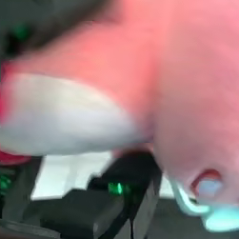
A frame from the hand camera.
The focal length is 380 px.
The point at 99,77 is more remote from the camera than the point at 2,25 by 0.8 inches.
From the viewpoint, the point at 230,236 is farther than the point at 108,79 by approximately 32.1 inches.
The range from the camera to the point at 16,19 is 3.4 inches.
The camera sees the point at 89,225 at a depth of 4.0 inches.
